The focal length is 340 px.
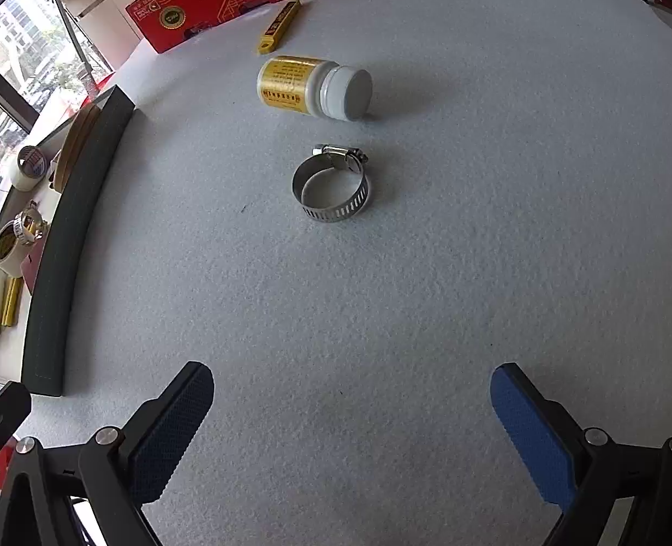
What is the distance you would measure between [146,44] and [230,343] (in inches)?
20.19

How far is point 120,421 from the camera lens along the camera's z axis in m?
0.147

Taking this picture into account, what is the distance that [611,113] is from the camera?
0.137 meters

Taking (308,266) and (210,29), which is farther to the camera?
(210,29)

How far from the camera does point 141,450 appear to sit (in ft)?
0.208

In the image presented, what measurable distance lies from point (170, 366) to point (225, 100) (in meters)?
0.192

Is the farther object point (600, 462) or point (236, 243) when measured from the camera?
point (236, 243)

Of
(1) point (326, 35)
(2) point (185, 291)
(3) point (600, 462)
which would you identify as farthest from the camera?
(1) point (326, 35)

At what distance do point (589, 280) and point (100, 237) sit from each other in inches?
11.86

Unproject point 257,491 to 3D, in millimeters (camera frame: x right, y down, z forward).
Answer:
(-34, 92, 119)

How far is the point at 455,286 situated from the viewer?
5.13 inches

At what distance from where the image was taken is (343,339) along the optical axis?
0.135 meters

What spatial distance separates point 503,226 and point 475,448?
0.304 feet

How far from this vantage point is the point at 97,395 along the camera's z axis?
0.158 metres

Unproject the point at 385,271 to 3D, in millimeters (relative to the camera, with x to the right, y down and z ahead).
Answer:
(21, -1, 141)

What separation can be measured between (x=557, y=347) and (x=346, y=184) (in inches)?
4.78

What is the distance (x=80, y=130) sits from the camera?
0.192 metres

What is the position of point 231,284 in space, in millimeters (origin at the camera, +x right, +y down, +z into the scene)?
(-51, 6, 158)

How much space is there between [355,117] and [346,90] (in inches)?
0.79

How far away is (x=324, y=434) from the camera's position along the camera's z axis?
12.2 cm

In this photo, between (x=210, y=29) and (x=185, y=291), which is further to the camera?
(x=210, y=29)

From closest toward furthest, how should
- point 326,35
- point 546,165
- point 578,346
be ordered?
point 578,346
point 546,165
point 326,35

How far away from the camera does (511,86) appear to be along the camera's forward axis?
16.1cm
